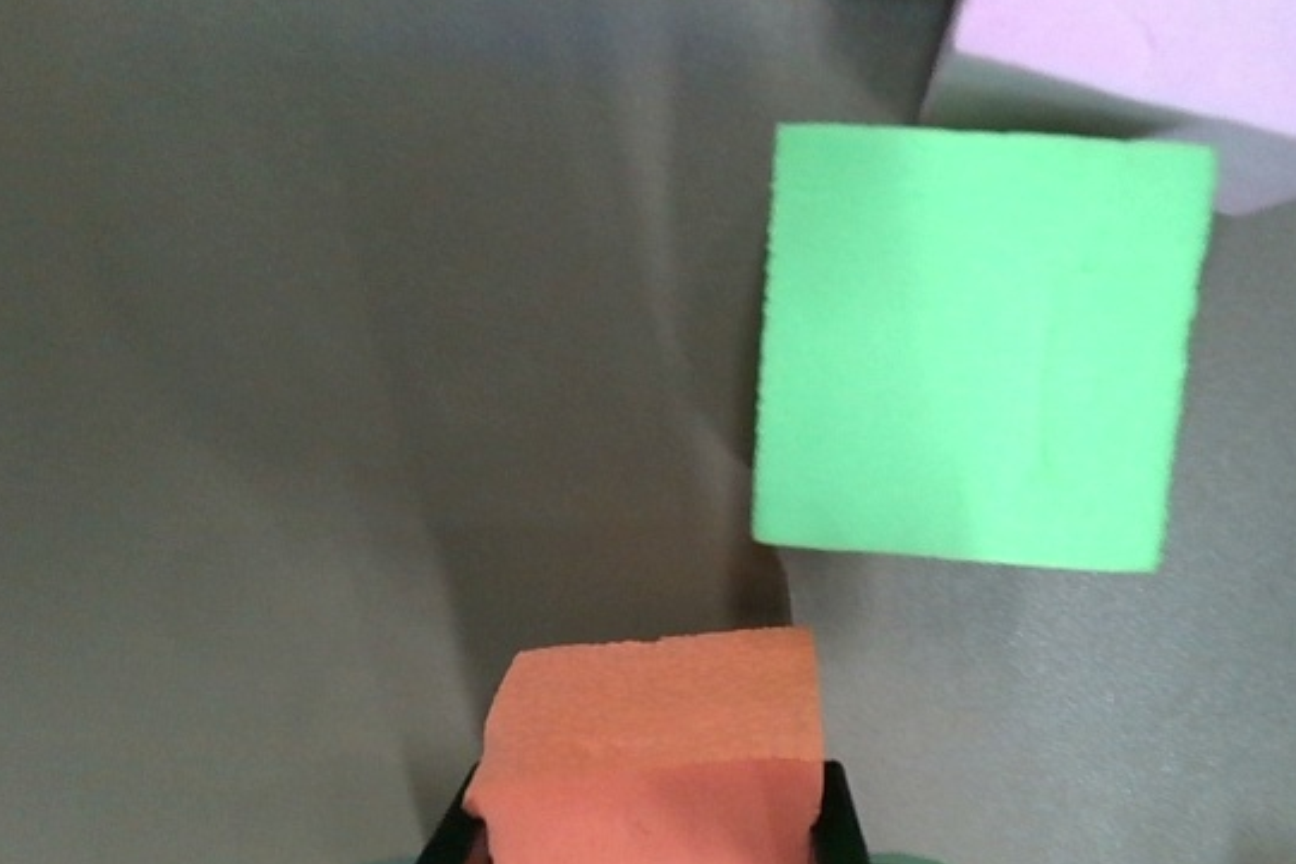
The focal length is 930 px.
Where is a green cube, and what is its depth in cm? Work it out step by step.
Pixel: (978, 348)
Edge pixels: (762, 330), (1187, 361)
Size in the image = sqrt((1187 - 762)^2 + (361 - 330)^2) = 426 px
Real size: about 5.9 cm
Depth = focal length * real size / size in the image = 930 * 5.9 / 426 = 12.9 cm
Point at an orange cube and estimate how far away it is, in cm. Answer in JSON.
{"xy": [648, 812], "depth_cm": 13.3}
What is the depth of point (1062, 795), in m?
0.199
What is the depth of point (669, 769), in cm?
13.3
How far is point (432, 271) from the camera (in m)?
0.194
